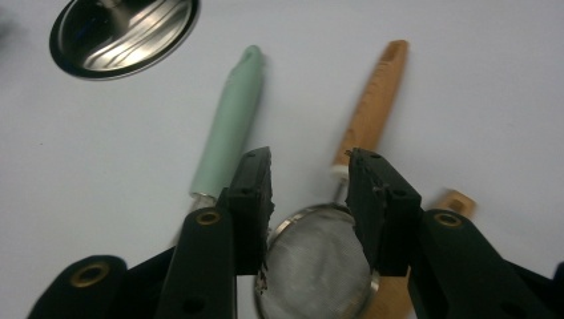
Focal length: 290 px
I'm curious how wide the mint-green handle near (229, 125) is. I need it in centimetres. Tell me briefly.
About 2.5 cm across.
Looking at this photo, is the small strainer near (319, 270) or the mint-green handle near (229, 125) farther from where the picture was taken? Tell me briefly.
Farther: the mint-green handle
